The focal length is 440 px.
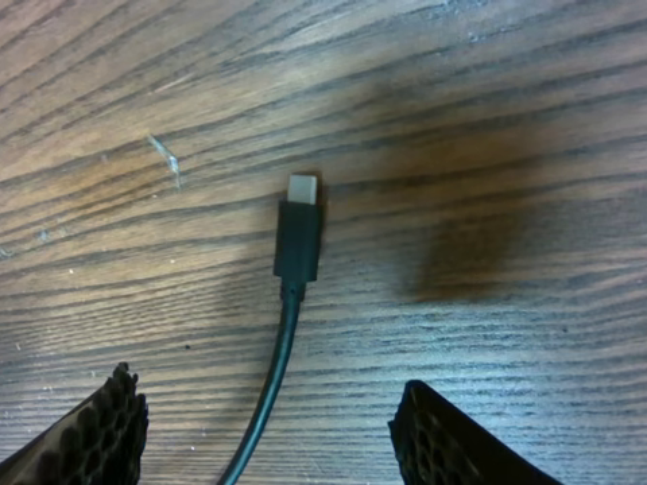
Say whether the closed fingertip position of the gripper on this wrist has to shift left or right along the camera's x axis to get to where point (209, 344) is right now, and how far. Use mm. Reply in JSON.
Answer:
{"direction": "left", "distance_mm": 27}

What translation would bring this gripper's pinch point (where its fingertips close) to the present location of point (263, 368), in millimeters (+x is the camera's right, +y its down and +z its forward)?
(-9, 5, 41)

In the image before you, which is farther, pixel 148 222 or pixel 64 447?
pixel 148 222

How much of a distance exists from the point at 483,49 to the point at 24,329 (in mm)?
175

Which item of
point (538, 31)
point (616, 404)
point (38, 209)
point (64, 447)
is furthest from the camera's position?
point (38, 209)

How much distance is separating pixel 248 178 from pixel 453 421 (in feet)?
0.249

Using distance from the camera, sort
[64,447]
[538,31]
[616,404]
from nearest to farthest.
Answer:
[64,447], [538,31], [616,404]

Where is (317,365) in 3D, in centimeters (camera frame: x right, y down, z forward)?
(-0.2, 3.7, 13.2)

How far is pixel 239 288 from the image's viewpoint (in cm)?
12.9

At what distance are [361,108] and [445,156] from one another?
23mm

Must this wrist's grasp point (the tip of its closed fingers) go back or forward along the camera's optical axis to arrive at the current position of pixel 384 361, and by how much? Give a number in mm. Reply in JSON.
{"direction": "forward", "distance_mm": 32}

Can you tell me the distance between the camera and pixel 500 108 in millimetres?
101

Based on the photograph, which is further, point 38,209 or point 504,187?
point 38,209

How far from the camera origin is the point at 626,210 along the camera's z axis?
102mm

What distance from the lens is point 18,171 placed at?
133 millimetres

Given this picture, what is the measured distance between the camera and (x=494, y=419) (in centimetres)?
12.4

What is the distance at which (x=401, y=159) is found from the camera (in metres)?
0.108

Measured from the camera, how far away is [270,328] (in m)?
0.131

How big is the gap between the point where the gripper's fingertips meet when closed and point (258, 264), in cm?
4.3

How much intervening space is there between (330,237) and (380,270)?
1.6 cm

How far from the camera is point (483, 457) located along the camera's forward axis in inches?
2.62

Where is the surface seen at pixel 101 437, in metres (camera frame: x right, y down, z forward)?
(-0.041, 0.036, 0.077)

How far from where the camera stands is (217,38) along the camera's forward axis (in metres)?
0.108

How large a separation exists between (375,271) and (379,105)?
42 millimetres

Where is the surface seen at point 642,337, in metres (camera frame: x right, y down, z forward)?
(0.074, 0.022, 0.110)

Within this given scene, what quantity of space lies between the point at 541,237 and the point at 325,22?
0.234 feet

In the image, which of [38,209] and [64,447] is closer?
[64,447]
